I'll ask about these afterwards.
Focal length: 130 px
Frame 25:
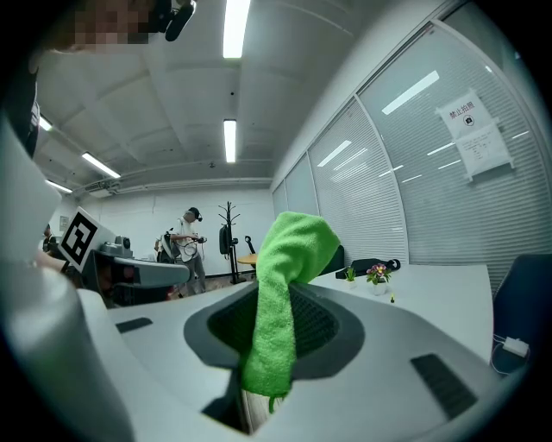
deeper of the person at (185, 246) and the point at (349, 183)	the person at (185, 246)
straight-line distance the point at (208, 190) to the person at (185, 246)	220 centimeters
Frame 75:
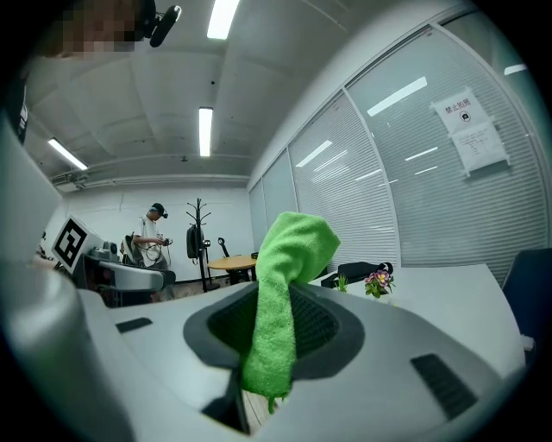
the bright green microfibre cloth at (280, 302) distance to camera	9 centimeters
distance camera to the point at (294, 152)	167 centimeters
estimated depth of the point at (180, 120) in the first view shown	200 centimeters
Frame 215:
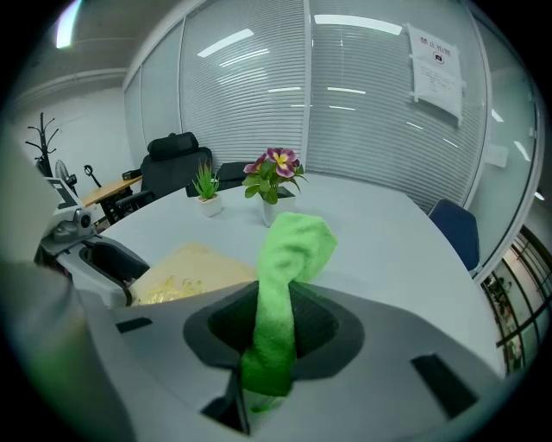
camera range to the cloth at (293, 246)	11 centimeters
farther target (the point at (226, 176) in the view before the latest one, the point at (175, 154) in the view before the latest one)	the point at (226, 176) in the view before the latest one
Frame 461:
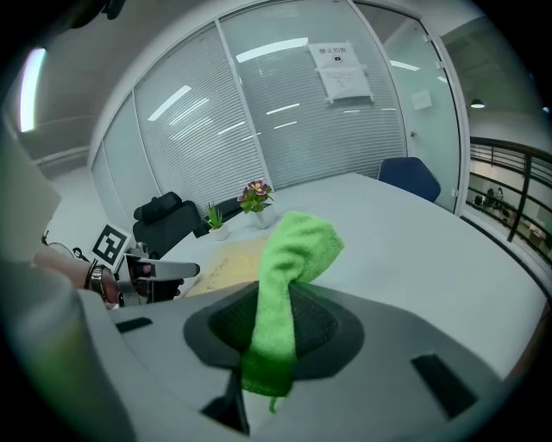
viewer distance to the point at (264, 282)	10 centimeters
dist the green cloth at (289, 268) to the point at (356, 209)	34 centimeters
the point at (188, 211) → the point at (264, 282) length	114 centimeters
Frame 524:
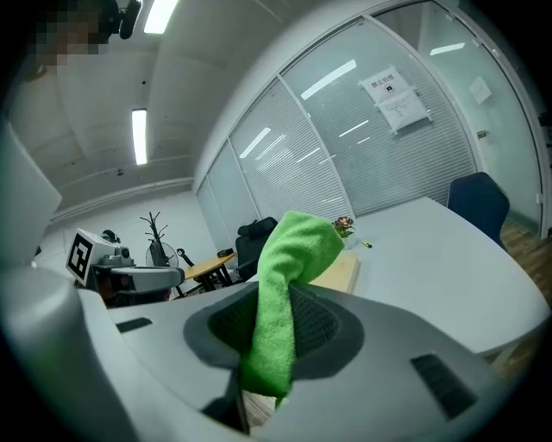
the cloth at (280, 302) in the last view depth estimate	9 centimeters
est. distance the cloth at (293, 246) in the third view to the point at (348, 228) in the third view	22 centimeters
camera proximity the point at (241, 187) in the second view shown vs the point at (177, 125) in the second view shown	the point at (177, 125) in the second view shown
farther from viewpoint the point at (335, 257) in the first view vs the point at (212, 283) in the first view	the point at (212, 283) in the first view
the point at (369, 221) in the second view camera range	88 centimeters
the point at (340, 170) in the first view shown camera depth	134 centimeters
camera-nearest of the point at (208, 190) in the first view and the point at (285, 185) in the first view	the point at (285, 185) in the first view
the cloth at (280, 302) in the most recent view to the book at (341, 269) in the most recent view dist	34 centimeters
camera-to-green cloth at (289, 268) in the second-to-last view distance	11 centimeters
